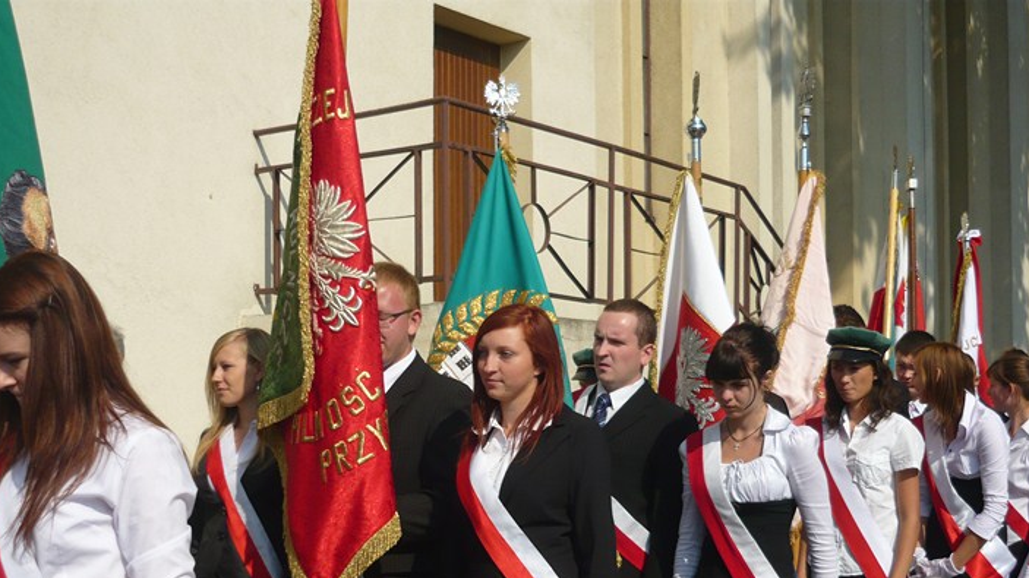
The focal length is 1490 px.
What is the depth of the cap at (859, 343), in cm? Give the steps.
Edge pixels: (826, 341), (891, 346)
True size ≈ 21.9 cm
Size in the image = √((891 − 826)² + (346 − 341)²) = 65 px
Depth = focal length × true size ÷ size in the image = 1490 × 21.9 ÷ 65 = 502.0 cm
